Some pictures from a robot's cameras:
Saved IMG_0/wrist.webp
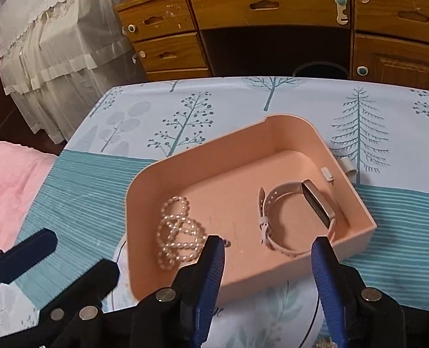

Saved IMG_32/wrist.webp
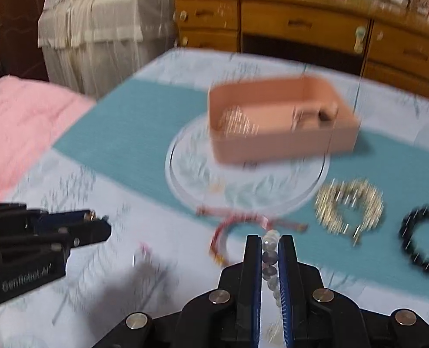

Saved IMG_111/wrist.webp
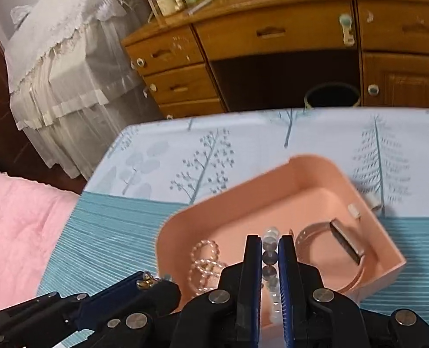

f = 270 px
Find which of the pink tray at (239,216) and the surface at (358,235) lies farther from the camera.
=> It would be the pink tray at (239,216).
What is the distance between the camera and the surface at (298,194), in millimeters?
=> About 258 mm.
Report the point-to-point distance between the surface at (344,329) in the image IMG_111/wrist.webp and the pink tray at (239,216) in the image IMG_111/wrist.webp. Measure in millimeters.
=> Somewhere around 208 mm.
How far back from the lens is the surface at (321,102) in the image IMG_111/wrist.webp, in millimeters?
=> About 1000 mm.
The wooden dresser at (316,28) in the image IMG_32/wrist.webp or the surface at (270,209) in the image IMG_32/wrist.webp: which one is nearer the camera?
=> the surface at (270,209) in the image IMG_32/wrist.webp
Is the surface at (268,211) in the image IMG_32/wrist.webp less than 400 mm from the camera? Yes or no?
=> Yes
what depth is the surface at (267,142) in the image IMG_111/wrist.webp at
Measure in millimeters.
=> Maybe 328 mm.
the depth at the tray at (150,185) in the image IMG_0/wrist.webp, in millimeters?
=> It's 254 mm away.
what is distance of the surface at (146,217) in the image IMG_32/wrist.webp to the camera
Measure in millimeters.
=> Roughly 273 mm.
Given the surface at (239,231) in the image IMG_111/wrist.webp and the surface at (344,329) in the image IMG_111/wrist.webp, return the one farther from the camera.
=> I'd go with the surface at (239,231) in the image IMG_111/wrist.webp.
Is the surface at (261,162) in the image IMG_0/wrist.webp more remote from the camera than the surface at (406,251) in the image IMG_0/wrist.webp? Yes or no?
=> Yes
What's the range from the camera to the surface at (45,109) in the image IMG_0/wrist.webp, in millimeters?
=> Looks like 1503 mm.
